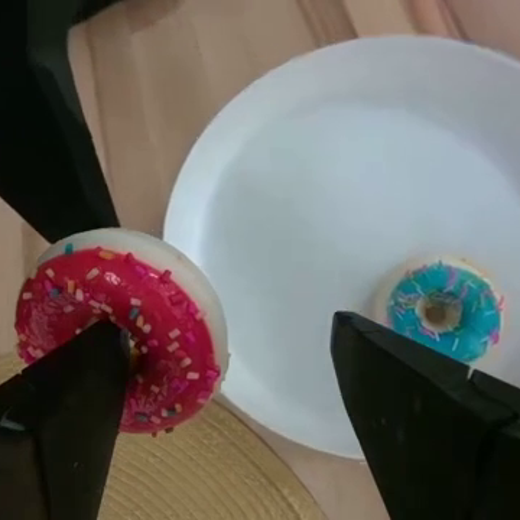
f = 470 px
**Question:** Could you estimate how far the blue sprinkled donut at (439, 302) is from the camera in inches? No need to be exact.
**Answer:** 8 inches

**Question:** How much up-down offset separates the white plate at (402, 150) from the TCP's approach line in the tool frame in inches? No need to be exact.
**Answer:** Up: 1 inch

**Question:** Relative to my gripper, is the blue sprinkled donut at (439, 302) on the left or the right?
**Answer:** Right

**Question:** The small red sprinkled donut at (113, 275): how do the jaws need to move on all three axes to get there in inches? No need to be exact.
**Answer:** Left: 1 inch, up: 1 inch and back: 0 inches

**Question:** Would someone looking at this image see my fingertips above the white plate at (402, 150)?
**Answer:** No

